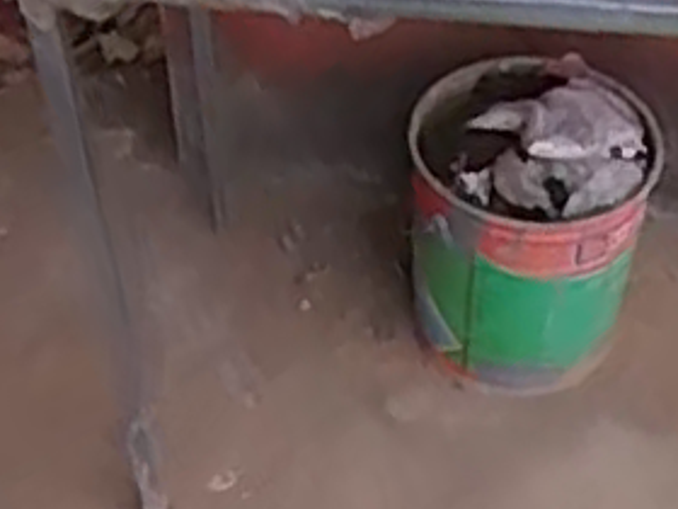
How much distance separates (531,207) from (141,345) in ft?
1.88

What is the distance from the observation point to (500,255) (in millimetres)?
1674

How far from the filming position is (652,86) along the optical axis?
79.04 inches

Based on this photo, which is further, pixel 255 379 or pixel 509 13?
pixel 255 379

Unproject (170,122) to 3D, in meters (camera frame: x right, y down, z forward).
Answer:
(-0.269, -0.210, 2.239)

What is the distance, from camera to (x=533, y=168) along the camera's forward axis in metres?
1.68

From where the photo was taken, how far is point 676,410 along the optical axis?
1.85 m

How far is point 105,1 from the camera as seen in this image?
1.15 metres

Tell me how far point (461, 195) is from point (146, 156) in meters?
0.71

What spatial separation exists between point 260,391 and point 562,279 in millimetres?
431

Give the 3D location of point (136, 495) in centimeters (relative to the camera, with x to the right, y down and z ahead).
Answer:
(-24.6, 29.3, 168.7)

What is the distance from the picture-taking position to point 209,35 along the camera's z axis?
2007 mm

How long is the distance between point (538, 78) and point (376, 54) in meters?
0.33

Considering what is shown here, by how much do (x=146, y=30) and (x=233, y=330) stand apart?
2.458 ft

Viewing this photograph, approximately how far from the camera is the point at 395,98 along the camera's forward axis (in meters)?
2.05

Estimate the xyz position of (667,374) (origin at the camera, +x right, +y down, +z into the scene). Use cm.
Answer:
(44.6, 16.3, 188.7)

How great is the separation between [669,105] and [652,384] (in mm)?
425

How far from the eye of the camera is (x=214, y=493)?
5.721ft

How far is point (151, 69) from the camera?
2.38 metres
